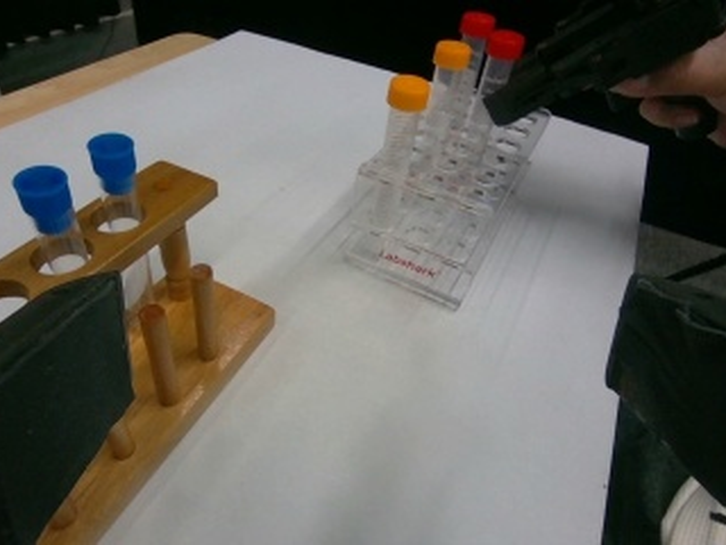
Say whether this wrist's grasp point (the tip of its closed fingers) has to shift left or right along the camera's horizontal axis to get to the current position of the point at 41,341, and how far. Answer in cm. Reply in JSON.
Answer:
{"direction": "left", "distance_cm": 4.2}

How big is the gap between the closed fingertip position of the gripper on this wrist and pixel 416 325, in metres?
0.185

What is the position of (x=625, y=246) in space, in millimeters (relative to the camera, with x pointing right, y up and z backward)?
(193, 19, -380)

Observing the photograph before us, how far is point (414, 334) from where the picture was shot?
289mm

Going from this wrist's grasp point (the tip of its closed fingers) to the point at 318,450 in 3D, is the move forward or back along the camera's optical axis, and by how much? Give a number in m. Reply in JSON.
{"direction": "forward", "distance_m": 0.114}

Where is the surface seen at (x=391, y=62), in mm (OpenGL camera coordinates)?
(60, 463, -1094)

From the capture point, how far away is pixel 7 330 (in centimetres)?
6.3

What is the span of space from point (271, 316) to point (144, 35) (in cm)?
151.1

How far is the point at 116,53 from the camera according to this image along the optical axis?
2101 mm

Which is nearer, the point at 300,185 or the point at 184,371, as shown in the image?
the point at 184,371

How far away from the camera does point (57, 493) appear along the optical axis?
0.065 metres

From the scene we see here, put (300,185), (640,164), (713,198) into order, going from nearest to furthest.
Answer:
(300,185)
(640,164)
(713,198)

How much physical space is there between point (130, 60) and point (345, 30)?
2.148 ft

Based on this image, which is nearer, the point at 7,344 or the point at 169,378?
the point at 7,344

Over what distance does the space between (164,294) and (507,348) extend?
0.645 feet

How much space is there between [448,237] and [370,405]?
4.16 inches

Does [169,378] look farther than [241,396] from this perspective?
No

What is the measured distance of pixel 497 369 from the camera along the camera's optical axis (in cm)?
27.9

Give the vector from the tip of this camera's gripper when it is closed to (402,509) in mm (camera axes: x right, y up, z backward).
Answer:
(17, -95, -100)

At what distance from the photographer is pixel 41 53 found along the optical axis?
2.010 meters

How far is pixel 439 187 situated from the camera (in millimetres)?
277

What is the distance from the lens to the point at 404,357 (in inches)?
10.86

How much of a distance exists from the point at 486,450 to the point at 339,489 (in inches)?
2.93

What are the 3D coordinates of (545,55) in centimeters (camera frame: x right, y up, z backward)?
(11.9, 14.2, -33.3)

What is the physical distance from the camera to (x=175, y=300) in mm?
262

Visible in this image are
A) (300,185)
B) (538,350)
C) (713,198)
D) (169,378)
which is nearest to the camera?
(169,378)

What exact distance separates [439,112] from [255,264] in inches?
6.12
